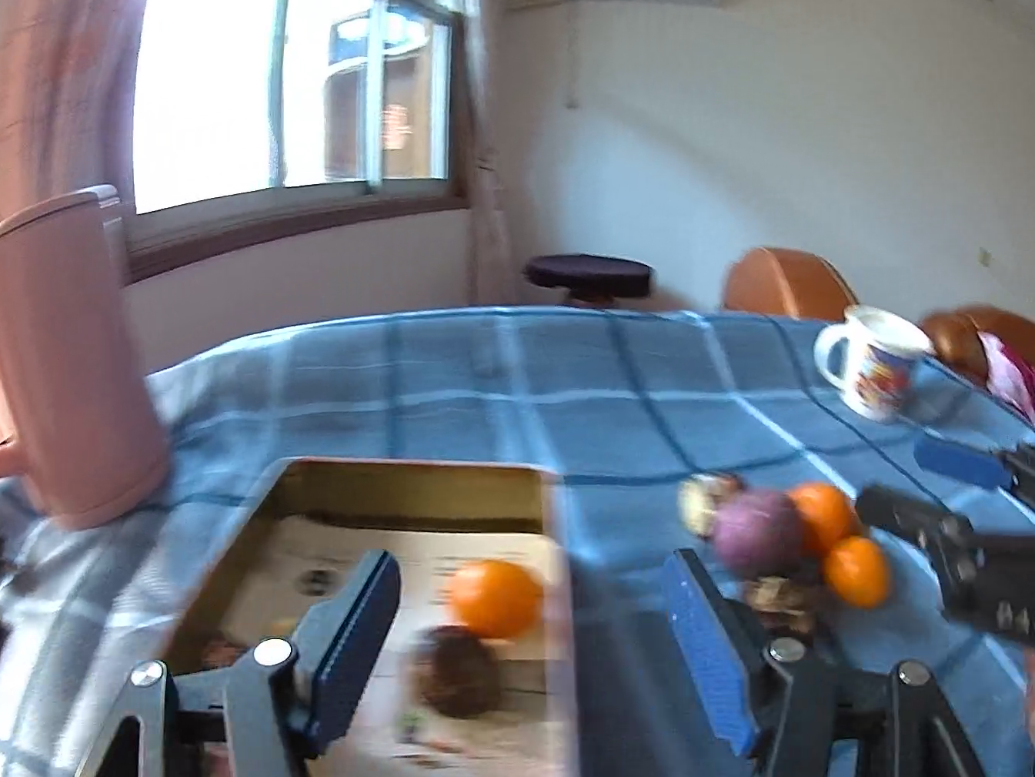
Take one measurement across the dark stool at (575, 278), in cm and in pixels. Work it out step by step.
True size ~ 57.5 cm
Edge pixels: (524, 275), (652, 285)
Apparent size = sqrt((652 - 524)**2 + (285 - 275)**2) = 128 px
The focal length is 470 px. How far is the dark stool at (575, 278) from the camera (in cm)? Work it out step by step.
Depth = focal length * true size / apparent size = 470 * 57.5 / 128 = 211.1 cm
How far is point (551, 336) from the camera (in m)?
0.41
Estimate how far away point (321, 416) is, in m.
0.34
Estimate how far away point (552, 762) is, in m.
0.14
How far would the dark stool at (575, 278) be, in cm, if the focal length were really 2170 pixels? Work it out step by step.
Depth = focal length * true size / apparent size = 2170 * 57.5 / 128 = 974.8 cm
